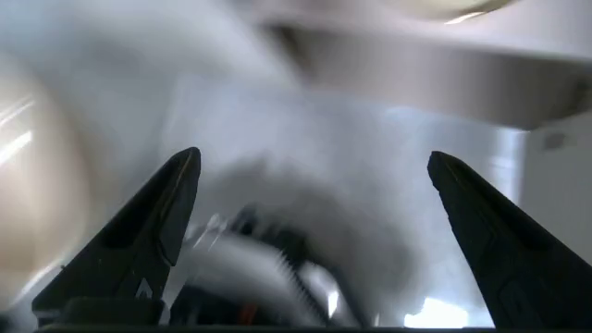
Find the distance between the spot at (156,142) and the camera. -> Roughly 87.5 centimeters from the viewpoint.
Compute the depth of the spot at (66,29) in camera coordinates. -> Estimated at 60.5 centimeters.
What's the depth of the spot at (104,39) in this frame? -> Roughly 66.5 centimeters.
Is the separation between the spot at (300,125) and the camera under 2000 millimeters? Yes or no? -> yes
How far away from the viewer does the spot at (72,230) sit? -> It's 75.1 centimeters away.
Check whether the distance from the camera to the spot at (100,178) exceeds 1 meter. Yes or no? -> no
